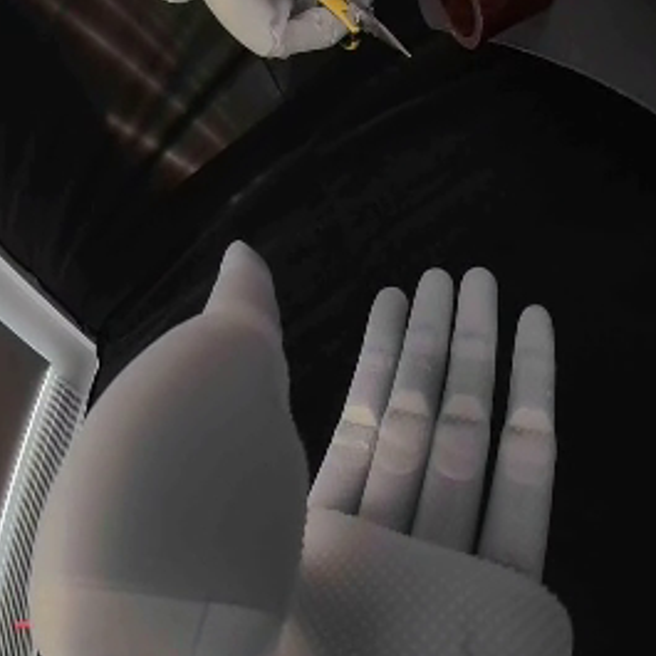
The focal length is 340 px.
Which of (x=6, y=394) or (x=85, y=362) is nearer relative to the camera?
(x=6, y=394)

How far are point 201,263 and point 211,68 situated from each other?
55.9cm

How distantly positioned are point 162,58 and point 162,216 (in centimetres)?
49.1

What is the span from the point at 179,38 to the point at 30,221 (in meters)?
0.847

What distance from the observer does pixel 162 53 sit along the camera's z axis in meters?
0.884

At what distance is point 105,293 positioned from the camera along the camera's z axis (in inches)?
51.19

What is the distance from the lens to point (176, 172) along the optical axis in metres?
1.119

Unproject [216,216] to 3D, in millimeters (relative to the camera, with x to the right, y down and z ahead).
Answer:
(-414, -344, 1192)

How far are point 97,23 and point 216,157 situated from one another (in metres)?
0.575

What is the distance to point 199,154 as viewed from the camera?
110.4 centimetres

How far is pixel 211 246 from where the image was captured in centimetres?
115.7

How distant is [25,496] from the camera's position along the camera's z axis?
0.931 metres

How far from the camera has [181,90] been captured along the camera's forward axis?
96.8cm

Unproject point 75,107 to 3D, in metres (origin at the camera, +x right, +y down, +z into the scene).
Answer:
(-0.865, -0.653, 0.873)

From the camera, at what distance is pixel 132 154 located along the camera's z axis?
40.86 inches

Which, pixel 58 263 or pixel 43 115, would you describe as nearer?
pixel 43 115

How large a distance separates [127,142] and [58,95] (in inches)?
11.94

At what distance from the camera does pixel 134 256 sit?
4.091 feet

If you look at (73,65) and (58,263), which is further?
(58,263)

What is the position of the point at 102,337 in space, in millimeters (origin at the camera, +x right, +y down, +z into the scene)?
(-1096, 26, 1393)

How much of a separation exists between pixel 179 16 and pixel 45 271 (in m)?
1.034
